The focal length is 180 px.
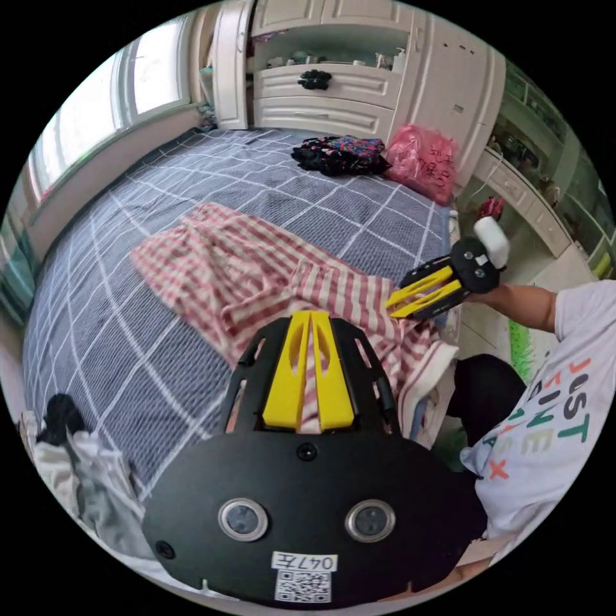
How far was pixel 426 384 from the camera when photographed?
0.702ft

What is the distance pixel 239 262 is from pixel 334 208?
1.002 feet

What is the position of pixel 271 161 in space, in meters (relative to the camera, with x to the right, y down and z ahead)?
(-0.165, -0.643, 0.594)

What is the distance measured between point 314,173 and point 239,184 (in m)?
0.271

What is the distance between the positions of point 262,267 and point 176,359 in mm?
212

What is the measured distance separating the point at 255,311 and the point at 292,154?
31.70 inches

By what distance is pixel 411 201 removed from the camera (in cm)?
52.3

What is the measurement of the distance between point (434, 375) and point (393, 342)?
0.264ft

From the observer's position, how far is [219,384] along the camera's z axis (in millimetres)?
226

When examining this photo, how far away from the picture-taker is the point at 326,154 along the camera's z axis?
531 millimetres

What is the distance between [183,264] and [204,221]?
0.157m

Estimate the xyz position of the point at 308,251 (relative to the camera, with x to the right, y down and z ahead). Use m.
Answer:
(-0.002, -0.120, 0.342)

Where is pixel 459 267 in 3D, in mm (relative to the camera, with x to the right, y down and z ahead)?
(214, -64, 201)

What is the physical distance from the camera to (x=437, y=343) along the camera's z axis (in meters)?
0.242

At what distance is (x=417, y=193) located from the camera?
565mm

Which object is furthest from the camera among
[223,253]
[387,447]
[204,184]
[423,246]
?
[204,184]

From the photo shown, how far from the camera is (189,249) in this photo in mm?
307

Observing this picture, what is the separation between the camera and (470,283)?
0.603 ft

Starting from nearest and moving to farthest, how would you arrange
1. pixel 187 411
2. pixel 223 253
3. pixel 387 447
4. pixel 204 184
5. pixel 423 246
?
1. pixel 387 447
2. pixel 187 411
3. pixel 223 253
4. pixel 423 246
5. pixel 204 184

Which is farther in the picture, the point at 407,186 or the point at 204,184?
the point at 407,186

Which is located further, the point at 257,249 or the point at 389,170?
the point at 389,170

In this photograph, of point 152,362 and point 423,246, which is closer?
point 152,362

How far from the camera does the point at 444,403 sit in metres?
0.244
